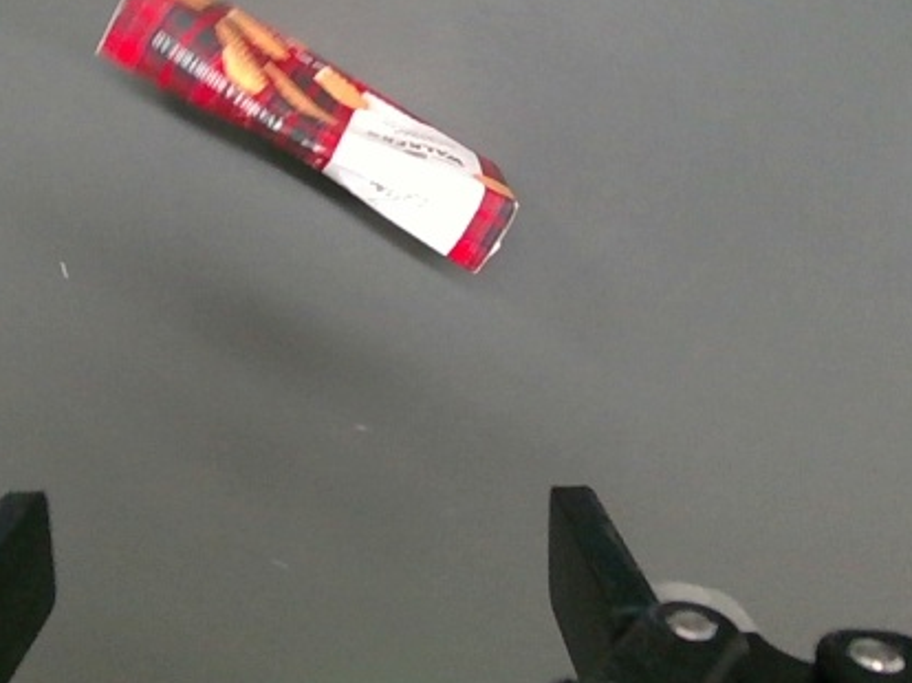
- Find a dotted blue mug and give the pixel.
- I can't spot any dotted blue mug.
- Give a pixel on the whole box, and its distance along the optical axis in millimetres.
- column 307, row 117, 409mm
